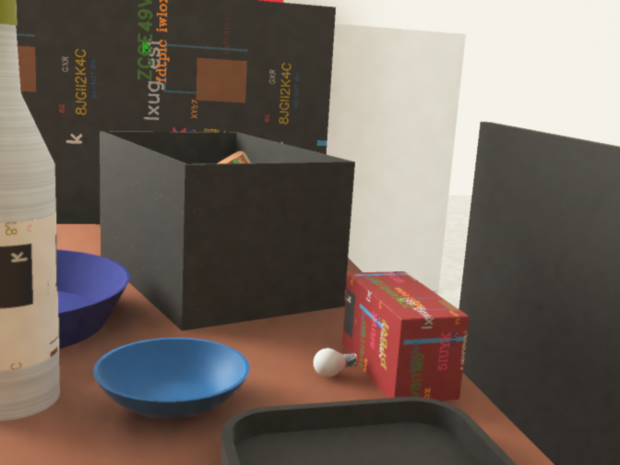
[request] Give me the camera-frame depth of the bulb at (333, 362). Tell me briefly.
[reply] The bulb at (333, 362) is at a depth of 618 mm.
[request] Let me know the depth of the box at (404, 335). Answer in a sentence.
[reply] From the look of it, the box at (404, 335) is 570 mm from the camera.
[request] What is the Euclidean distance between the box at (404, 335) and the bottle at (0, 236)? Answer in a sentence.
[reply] The straight-line distance between the box at (404, 335) and the bottle at (0, 236) is 313 mm.
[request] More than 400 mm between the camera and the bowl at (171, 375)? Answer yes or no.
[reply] yes
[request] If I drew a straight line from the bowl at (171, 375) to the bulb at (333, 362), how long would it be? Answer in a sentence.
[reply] From the bowl at (171, 375) to the bulb at (333, 362) it is 140 mm.
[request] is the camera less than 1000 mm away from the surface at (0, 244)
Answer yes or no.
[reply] yes
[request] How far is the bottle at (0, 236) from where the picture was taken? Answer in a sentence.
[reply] The camera is separated from the bottle at (0, 236) by 493 mm.
